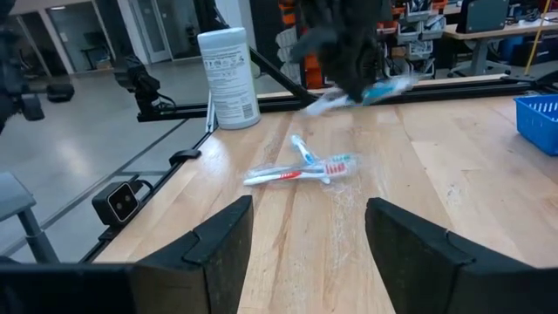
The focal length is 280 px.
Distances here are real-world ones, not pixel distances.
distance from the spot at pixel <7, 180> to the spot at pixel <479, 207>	99cm.
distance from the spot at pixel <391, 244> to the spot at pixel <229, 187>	37cm.
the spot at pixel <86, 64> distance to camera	479cm.
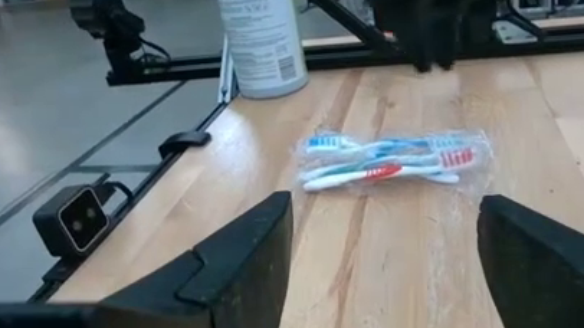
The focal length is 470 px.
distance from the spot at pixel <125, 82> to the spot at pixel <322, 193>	53cm.
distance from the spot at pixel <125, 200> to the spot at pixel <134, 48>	41cm.
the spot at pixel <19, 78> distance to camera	398cm.
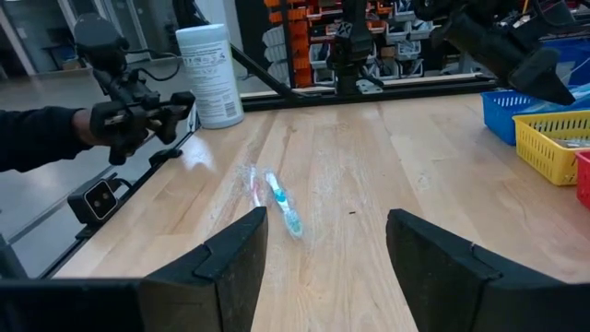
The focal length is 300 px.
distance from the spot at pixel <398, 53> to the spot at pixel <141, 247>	217cm.
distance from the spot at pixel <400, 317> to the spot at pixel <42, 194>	265cm.
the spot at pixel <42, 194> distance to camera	210cm.
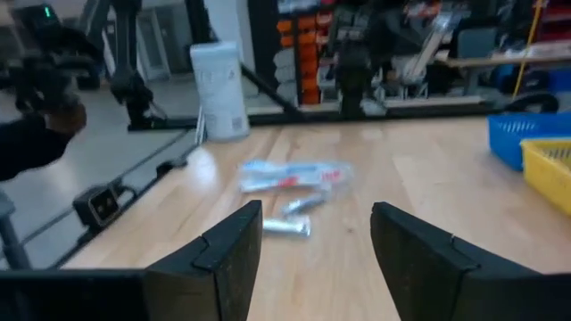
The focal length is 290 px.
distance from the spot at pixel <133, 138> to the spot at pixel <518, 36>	373cm.
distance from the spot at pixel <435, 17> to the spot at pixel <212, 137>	49cm.
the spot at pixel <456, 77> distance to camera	284cm.
